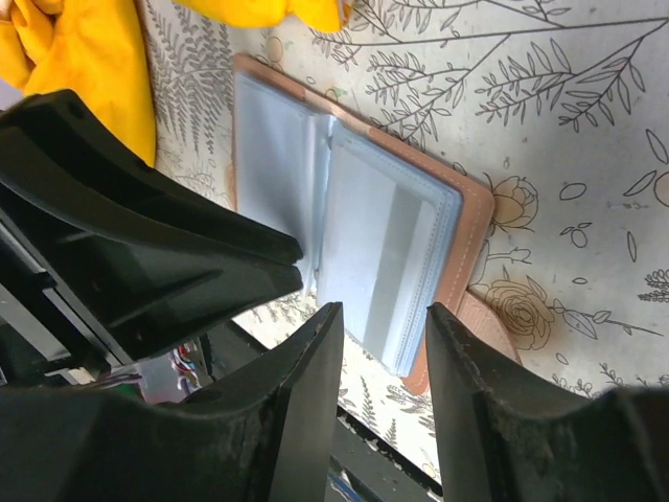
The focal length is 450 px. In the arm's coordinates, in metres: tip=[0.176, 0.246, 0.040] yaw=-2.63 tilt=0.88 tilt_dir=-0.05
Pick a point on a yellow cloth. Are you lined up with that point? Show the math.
Yellow cloth: pixel (56, 44)
Spot straight below the gripper: (443, 279)
Error right in the picture ≈ -0.391 m
Error up in the picture ≈ 0.082 m
Picture right, in the arm's axes = (cos(yaw), sin(yaw)) = (cos(-2.63), sin(-2.63)) = (-0.872, -0.490)
Picture up, in the arm's axes = (-sin(yaw), cos(yaw)) = (0.490, -0.872)
Move = error right × picture right + error up × picture up = -0.391 × (-0.872, -0.490) + 0.082 × (0.490, -0.872) = (0.381, 0.120) m
Target = tip + move = (0.176, 0.246) + (0.381, 0.120) = (0.557, 0.366) m
Length of the move = √(0.381² + 0.120²) = 0.399 m
Lined up (within 0.02 m)? 0.399 ≥ 0.02, so no
